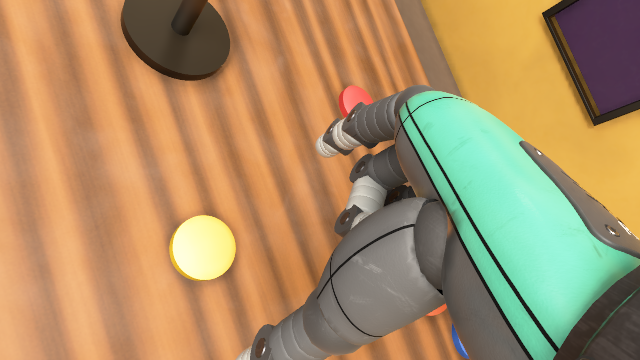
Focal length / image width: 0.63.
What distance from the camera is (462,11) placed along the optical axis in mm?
2126

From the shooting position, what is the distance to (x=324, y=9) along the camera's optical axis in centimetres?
48.3

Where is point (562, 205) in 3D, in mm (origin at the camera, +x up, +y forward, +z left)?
(-5, 84, -50)

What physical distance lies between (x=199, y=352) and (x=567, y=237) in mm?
269

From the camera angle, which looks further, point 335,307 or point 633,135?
point 633,135

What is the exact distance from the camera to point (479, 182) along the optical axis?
0.092 m

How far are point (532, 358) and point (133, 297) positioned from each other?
0.263 metres

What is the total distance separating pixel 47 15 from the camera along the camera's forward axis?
11.62 inches

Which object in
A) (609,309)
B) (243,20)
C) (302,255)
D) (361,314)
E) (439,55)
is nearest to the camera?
(609,309)

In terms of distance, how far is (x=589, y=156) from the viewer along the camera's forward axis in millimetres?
1839

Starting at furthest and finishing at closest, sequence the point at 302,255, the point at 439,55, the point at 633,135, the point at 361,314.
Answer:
the point at 439,55, the point at 633,135, the point at 302,255, the point at 361,314

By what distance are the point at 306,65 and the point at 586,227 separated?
0.385 meters

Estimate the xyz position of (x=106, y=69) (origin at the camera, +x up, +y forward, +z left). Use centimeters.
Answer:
(8.4, 30.8, 16.2)

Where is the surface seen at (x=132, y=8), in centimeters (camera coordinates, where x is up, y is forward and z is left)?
(13.7, 32.5, 15.0)

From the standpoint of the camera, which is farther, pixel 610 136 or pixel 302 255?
pixel 610 136

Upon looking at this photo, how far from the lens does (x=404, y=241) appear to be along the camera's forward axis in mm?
97

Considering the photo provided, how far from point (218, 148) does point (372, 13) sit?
31.7 centimetres

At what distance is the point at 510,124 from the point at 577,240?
2213 millimetres

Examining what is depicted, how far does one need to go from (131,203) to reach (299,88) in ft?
0.673

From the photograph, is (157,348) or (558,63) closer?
(157,348)

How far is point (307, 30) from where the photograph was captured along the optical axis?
1.489 ft

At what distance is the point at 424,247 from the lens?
0.314 ft

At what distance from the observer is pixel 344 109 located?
0.440 meters
